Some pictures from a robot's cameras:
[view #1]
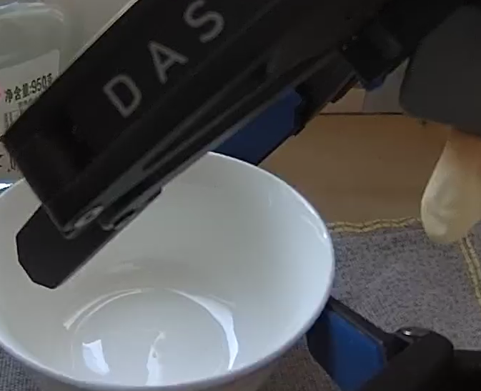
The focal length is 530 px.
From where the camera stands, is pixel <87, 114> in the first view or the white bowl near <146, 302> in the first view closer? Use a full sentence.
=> Of pixel <87, 114> in the first view and the white bowl near <146, 302> in the first view, nearest the camera position is pixel <87, 114> in the first view.
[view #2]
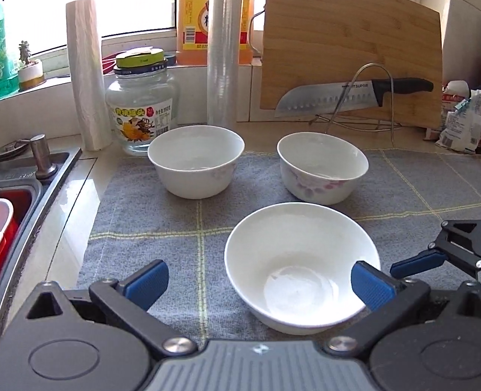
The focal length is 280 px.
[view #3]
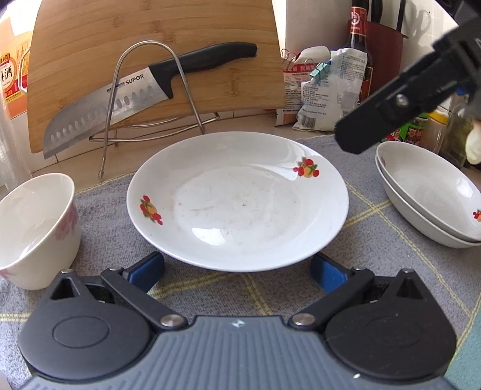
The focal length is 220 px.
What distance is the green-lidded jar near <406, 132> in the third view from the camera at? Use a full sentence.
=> The estimated depth of the green-lidded jar near <406, 132> in the third view from the camera is 0.281 metres.
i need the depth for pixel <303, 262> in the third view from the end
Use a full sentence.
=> The camera is separated from pixel <303, 262> in the third view from the end by 0.158 metres.
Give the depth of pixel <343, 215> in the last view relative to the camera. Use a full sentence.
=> From the lens, pixel <343, 215> in the last view is about 0.141 metres away.
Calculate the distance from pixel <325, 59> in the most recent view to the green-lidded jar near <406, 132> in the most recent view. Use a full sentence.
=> The estimated distance from the green-lidded jar near <406, 132> in the most recent view to pixel <325, 59> in the most recent view is 0.186 metres.
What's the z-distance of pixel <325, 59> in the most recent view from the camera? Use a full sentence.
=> The z-distance from the camera to pixel <325, 59> in the most recent view is 0.315 metres.
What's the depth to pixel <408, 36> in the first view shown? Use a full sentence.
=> Pixel <408, 36> in the first view shown appears at a camera distance of 0.098 metres.
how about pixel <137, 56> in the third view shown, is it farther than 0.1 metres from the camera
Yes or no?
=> yes
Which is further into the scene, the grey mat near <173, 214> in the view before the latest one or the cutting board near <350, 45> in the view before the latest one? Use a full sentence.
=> Between the grey mat near <173, 214> in the view before the latest one and the cutting board near <350, 45> in the view before the latest one, the greater distance from the camera belongs to the cutting board.
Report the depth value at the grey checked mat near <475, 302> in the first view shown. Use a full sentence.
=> The grey checked mat near <475, 302> in the first view shown appears at a camera distance of 0.216 metres.
